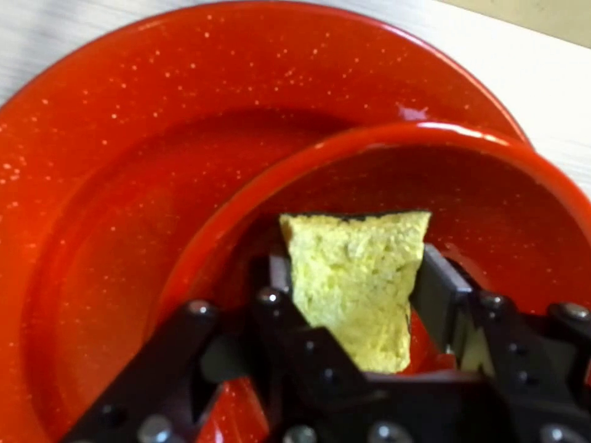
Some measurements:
Query: Depth estimate for the spot at (494,303), please. Answer in m. Roughly is fine.
Result: 0.13 meters.
Query: I'm checking: the spot at (90,107) further than 0.1 meters from the camera?
Result: Yes.
Query: Please give distance of the sponge near (356,295) from the spot at (282,53). Answer in m. Roughly is fine.
Result: 0.09 meters.
